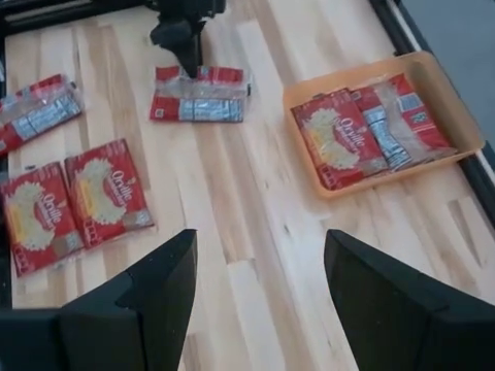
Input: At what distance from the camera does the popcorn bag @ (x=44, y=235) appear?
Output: approximately 49.7 cm
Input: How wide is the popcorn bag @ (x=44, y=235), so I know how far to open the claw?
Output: approximately 10.0 cm
